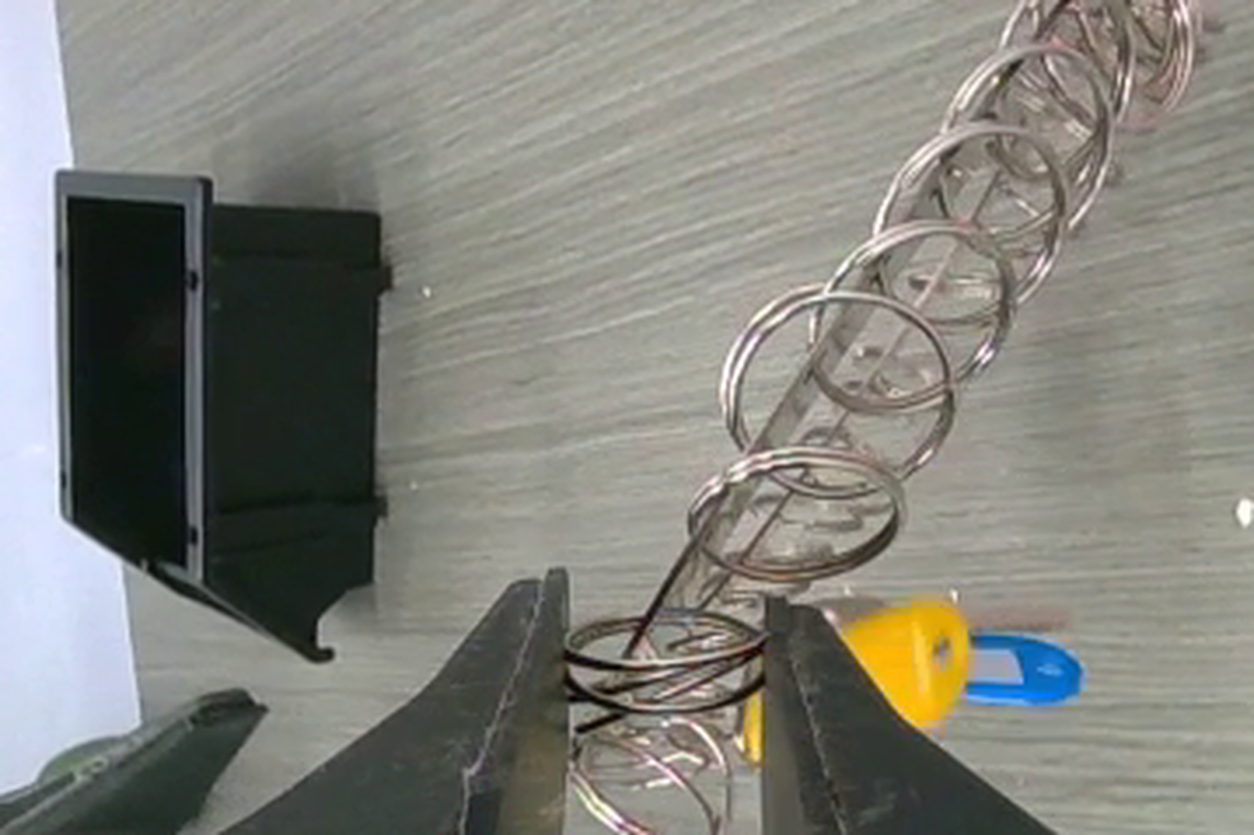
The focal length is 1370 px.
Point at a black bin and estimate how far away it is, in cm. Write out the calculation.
Location: (218, 326)
Edges: (210, 606), (222, 208)
Size in pixels = sqrt((222 - 210)^2 + (606 - 208)^2) = 398 px
Real size ≈ 13.9 cm
Distance = focal length * real size / size in pixels = 1370 * 13.9 / 398 = 47.8 cm
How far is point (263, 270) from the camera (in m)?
0.475
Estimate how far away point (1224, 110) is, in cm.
29.5
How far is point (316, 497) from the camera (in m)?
0.511
